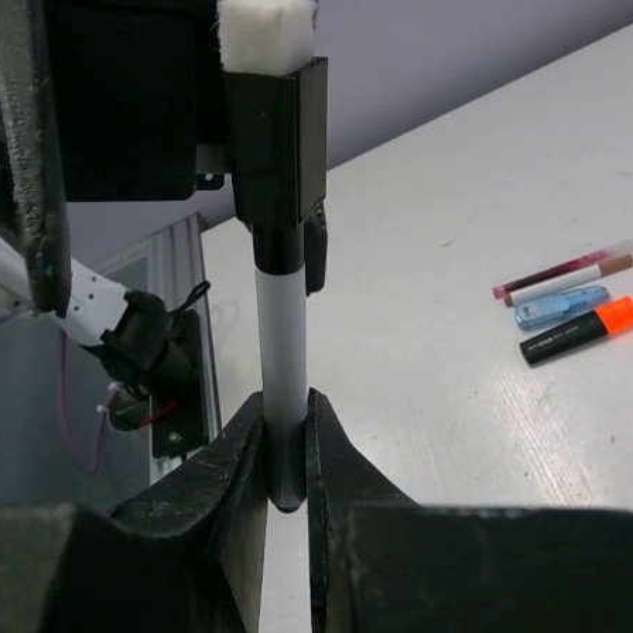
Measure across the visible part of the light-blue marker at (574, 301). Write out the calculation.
Actual size ~ 8.8 cm
Opposite edges: (516, 321), (608, 290)
Apparent size = sqrt((608 - 516)**2 + (321 - 290)**2) = 97 px
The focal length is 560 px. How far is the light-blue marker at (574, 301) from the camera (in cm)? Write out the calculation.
Distance from the camera = focal length * actual size / apparent size = 560 * 8.8 / 97 = 50.8 cm
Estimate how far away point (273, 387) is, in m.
0.111
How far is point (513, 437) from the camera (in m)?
0.493
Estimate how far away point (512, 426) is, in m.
0.498
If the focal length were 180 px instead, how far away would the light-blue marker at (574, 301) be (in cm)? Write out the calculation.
Distance from the camera = focal length * actual size / apparent size = 180 * 8.8 / 97 = 16.3 cm
